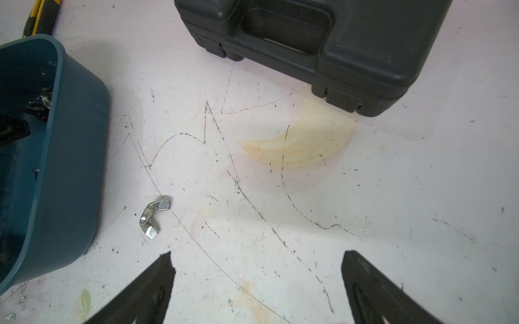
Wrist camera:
Lining up the fingers on the black case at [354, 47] means moving them 7.0 cm right and 9.6 cm up.
In the pointing direction, the distance still to close between the jaws and the black case is 9.0 cm.
